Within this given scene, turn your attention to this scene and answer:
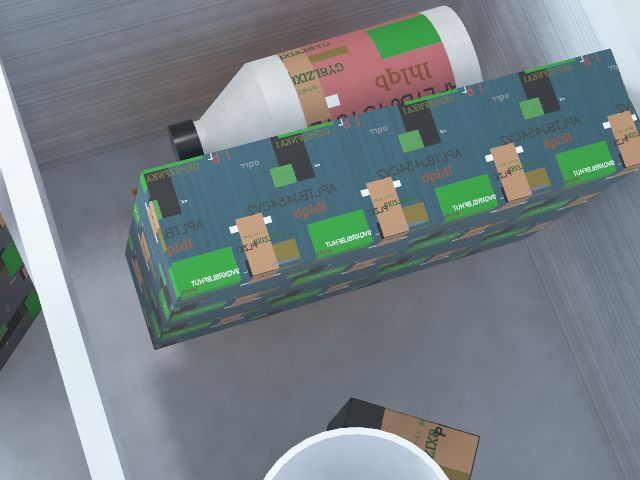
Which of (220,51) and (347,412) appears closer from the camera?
(347,412)

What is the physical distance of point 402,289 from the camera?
30.39 inches

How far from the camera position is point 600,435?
29.59 inches

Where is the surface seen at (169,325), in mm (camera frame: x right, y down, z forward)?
(-70, 40, 576)

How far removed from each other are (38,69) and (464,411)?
32.1cm

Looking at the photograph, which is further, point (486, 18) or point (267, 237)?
point (486, 18)

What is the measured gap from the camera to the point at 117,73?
27.26 inches

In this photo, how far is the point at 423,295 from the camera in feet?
2.532

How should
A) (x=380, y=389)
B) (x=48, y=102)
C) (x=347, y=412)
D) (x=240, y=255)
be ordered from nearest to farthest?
(x=240, y=255) < (x=347, y=412) < (x=48, y=102) < (x=380, y=389)

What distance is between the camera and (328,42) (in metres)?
0.657

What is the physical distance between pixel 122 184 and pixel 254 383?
0.501 feet

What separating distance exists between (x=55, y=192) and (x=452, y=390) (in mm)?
276

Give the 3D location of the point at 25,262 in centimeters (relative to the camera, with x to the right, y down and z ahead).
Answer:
(-18.1, 1.4, 76.1)

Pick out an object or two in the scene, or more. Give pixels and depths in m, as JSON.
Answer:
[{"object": "box", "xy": [374, 195], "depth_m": 0.528}]

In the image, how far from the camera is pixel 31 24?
2.015 ft

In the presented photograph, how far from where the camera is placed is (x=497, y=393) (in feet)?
2.477

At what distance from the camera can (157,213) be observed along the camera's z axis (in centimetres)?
50.7

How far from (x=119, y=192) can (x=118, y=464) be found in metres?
0.299
